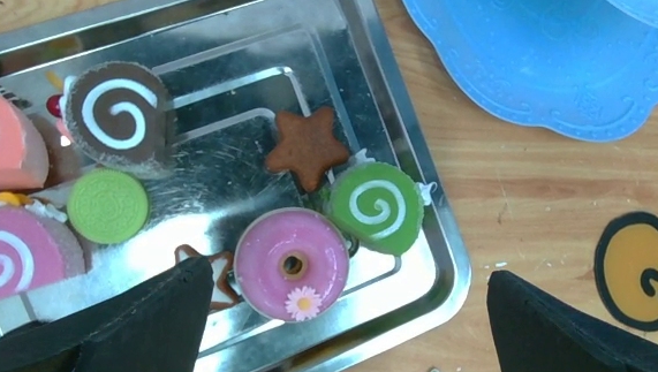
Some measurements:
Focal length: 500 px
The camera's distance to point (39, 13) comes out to 0.307 m.
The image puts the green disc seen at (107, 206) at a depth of 0.296 m.
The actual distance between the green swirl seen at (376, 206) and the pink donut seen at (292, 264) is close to 0.062 m.
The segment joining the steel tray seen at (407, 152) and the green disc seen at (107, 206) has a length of 0.188 m.
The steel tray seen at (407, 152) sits 0.329 m from the camera.
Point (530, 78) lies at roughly 0.351 m from the camera.
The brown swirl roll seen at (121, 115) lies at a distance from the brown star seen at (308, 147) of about 0.106 m.
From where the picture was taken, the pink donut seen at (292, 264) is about 0.301 m away.
